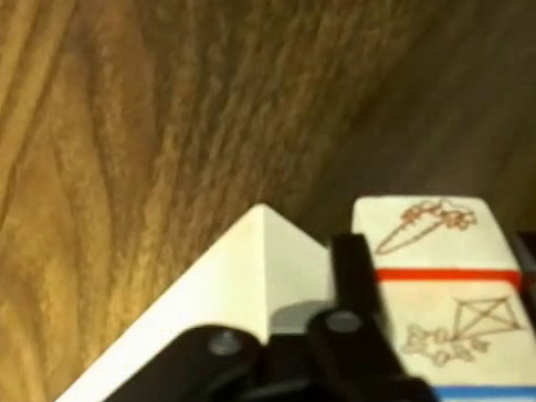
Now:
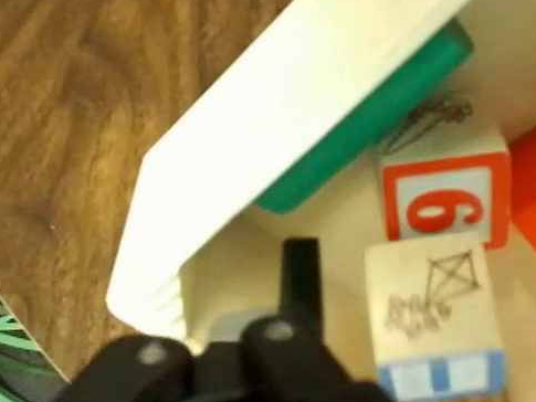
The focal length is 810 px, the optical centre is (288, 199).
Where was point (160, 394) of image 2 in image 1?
on the gripper
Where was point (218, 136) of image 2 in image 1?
out of view
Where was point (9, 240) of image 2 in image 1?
out of view
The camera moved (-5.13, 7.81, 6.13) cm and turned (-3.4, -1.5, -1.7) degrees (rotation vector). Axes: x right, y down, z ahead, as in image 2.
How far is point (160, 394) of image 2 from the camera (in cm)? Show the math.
Same point in image 1: it moves with the camera, so can't triangulate
Estimated depth ≈ 10.7 cm
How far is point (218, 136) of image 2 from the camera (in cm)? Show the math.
Same point in image 1: out of view, so can't triangulate
Estimated depth ≈ 18.2 cm
